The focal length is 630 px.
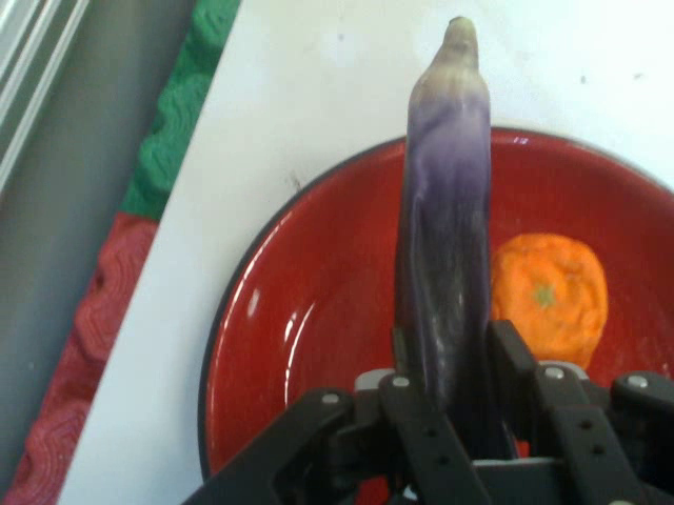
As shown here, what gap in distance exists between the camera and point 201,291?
0.31 metres

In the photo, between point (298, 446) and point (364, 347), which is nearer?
point (298, 446)

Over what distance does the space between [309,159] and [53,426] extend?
308 millimetres

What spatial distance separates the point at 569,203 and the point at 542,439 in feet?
0.67

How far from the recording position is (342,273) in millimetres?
306

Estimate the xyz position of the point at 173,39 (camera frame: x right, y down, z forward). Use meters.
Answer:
(-0.162, -0.209, 0.631)

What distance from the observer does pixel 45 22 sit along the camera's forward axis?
419 mm

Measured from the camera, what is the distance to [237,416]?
0.884 feet

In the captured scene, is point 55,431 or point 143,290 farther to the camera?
point 55,431

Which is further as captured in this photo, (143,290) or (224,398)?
(143,290)

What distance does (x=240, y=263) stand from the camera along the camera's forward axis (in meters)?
0.28

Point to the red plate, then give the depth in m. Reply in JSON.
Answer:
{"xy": [317, 317], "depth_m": 0.301}

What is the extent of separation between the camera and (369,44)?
35.2 centimetres

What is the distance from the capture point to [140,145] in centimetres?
59.7

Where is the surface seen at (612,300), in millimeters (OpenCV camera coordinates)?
(129, 23, 303)

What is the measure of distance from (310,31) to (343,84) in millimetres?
39

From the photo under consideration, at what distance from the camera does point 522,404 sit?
0.471 ft

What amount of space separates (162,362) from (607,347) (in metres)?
0.21
